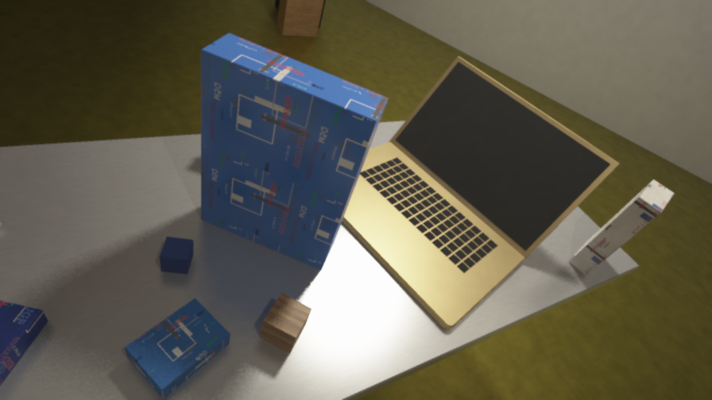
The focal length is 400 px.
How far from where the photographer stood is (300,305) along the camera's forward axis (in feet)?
1.611

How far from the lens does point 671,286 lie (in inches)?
70.96

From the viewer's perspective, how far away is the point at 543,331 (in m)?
1.424

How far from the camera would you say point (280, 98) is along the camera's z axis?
1.378 ft

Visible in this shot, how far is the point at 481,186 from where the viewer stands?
75.8 cm

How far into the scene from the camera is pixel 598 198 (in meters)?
2.166

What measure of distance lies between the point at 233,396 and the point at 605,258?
25.45 inches

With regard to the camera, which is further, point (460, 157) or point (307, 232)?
point (460, 157)

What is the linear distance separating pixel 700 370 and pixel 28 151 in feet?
7.003

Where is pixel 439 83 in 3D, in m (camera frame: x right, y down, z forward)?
(0.173, -0.240, 0.816)

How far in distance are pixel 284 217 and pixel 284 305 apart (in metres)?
0.118

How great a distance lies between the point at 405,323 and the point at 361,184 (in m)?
0.270

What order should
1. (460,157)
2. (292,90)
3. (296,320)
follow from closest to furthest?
(292,90) < (296,320) < (460,157)

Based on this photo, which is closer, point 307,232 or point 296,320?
point 296,320

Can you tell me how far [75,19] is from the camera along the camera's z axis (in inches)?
78.98

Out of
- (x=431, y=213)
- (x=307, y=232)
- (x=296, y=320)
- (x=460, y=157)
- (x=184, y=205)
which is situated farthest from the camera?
(x=460, y=157)

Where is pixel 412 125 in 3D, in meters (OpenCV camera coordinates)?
(0.120, -0.158, 0.833)

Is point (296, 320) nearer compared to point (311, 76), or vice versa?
point (311, 76)

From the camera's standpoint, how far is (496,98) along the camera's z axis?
76.2 cm

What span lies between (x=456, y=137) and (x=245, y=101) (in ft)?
1.571

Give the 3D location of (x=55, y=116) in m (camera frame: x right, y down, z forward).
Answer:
(-1.148, -0.320, 1.511)

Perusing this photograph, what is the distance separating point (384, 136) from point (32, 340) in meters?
0.680

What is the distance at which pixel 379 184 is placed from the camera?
742 millimetres
